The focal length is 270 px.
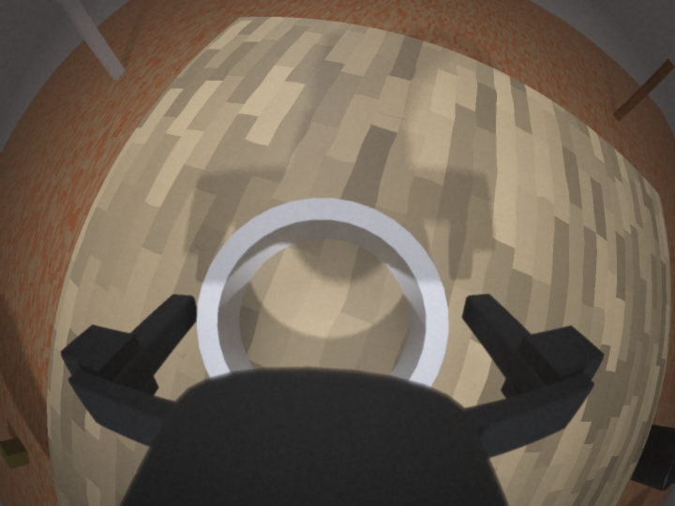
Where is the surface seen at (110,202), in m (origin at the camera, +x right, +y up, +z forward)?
(-0.150, 0.033, 0.127)

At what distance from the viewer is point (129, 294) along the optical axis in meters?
0.113

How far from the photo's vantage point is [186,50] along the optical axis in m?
1.142

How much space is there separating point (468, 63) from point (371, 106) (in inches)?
4.38

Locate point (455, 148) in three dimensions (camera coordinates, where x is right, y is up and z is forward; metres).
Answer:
(0.068, 0.061, 0.136)

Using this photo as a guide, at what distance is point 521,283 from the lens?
11.6cm

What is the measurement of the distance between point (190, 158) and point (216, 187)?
0.101ft

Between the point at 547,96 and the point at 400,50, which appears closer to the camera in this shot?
the point at 400,50

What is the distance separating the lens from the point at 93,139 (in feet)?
3.220

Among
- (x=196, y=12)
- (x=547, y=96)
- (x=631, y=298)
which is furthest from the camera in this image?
(x=196, y=12)

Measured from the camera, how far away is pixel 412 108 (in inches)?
5.62

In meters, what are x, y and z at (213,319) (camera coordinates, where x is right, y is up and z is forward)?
(-0.046, -0.025, 0.088)

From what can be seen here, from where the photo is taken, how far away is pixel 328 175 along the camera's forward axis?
130 millimetres

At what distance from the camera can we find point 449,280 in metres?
0.117

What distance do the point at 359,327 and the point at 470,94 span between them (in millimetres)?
173

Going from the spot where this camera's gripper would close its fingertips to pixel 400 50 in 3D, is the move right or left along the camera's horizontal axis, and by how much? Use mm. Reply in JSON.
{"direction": "right", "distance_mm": 53}

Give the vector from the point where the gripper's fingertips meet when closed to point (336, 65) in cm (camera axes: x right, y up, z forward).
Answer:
(0.2, 15.3, 5.5)

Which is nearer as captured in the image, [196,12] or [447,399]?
[447,399]

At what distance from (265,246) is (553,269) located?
156 mm

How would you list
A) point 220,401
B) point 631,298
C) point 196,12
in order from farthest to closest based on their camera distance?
point 196,12 → point 631,298 → point 220,401

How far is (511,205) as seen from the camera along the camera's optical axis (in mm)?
127

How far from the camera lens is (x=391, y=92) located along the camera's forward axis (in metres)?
0.146

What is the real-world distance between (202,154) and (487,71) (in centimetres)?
22.3

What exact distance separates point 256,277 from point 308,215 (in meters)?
0.041

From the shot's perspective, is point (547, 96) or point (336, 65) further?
point (547, 96)

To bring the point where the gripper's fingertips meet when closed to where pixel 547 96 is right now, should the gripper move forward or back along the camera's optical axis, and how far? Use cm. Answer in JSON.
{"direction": "forward", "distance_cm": 98.1}

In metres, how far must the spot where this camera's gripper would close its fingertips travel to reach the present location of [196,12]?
2.619
